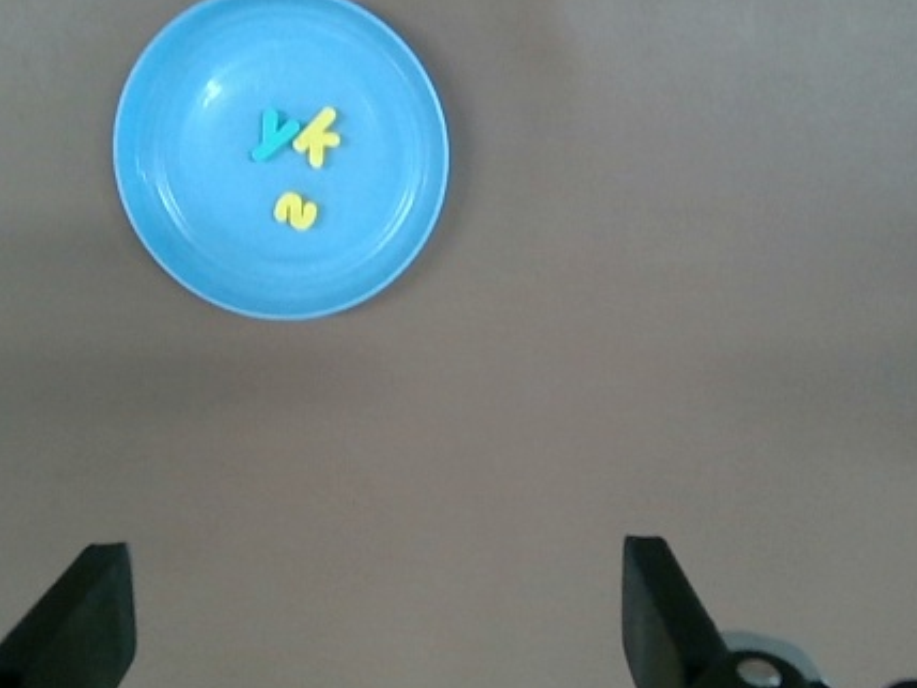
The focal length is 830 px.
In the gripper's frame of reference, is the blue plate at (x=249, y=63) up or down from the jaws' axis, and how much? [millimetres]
Up by 140mm.
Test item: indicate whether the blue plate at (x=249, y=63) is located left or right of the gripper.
Left.
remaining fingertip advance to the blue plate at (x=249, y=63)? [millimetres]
345mm.
